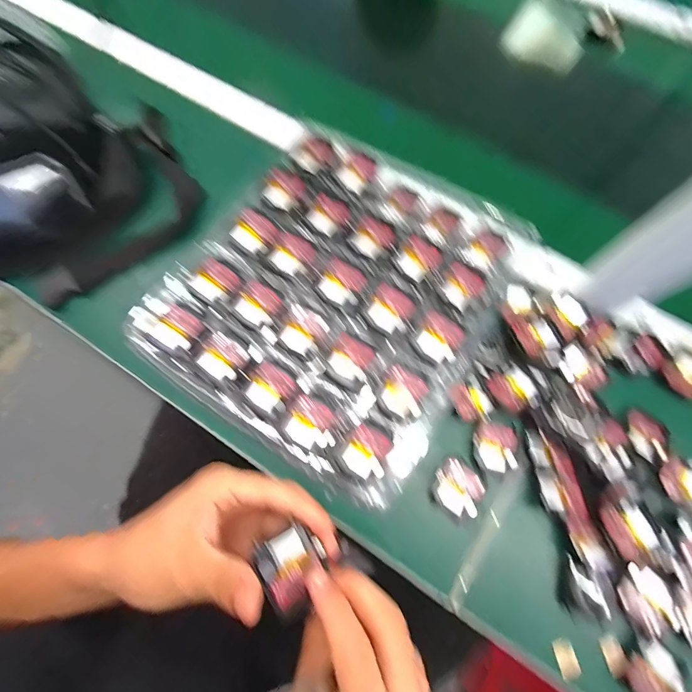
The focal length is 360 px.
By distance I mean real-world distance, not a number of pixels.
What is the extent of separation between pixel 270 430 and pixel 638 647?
0.334 metres

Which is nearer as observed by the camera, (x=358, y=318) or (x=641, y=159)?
(x=358, y=318)

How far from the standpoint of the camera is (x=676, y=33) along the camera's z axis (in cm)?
48.7

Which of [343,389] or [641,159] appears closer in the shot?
[343,389]

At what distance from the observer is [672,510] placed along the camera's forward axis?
0.303 meters

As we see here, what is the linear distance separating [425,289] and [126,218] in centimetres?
32.5

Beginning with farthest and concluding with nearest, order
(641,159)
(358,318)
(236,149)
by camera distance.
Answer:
(641,159), (236,149), (358,318)

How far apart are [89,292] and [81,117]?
0.175 m

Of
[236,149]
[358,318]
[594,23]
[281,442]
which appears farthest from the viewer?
[594,23]

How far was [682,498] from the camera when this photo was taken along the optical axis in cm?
30.0

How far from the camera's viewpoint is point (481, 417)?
32.3 cm

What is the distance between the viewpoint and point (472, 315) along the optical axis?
321mm

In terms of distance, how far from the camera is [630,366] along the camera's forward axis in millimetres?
332

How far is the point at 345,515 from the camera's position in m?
0.324

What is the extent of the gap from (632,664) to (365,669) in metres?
0.240

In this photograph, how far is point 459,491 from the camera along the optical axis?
1.002 ft

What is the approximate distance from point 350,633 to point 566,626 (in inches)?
8.33

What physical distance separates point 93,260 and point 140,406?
0.321m

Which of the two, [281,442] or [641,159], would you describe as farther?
[641,159]

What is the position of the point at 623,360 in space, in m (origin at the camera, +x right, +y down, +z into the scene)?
(0.259, 0.014, 0.332)

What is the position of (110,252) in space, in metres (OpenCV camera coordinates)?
(-0.251, -0.100, 0.378)

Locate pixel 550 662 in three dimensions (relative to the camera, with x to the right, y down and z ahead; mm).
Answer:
(163, 253, 284)

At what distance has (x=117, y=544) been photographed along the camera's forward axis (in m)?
0.223
